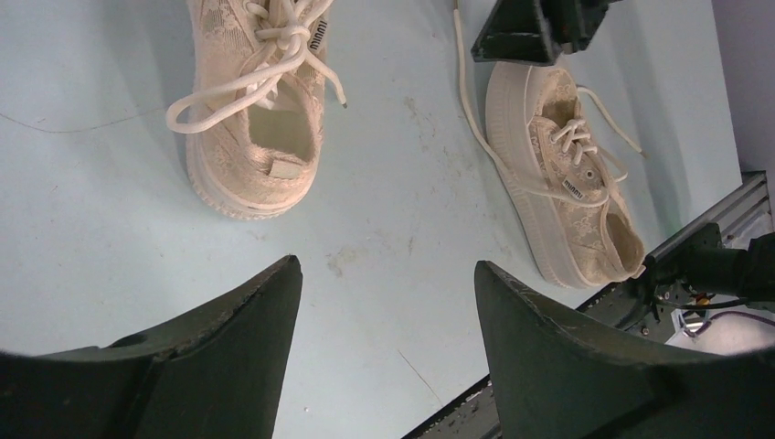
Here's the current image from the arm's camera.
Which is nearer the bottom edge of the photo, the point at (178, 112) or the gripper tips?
the gripper tips

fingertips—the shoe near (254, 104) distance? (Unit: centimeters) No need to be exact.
12 cm

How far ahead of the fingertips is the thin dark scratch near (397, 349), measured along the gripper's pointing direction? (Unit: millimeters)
46 mm

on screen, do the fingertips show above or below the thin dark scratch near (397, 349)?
above

